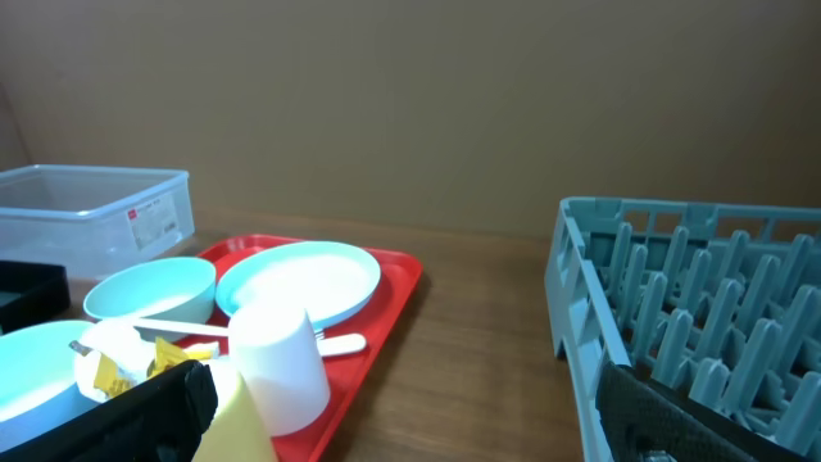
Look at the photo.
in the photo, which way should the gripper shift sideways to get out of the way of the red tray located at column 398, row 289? right
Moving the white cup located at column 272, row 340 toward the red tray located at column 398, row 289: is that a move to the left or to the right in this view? right
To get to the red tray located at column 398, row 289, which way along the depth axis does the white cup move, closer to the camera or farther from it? farther
